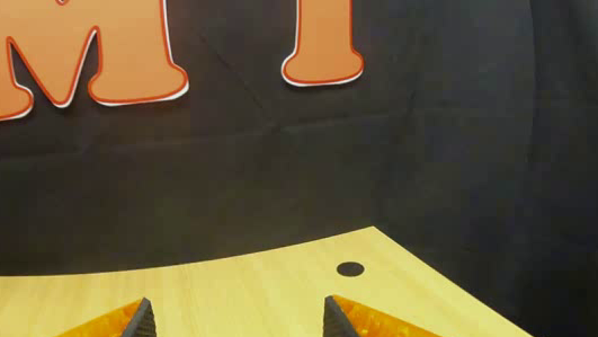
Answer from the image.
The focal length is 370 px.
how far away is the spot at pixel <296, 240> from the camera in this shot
Around 29.8 inches.
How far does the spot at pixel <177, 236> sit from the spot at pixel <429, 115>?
Around 23.1 inches.
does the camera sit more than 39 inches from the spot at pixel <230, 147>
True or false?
False.
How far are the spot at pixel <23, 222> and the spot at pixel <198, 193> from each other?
Around 13.2 inches.
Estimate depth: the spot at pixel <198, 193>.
Around 24.0 inches.
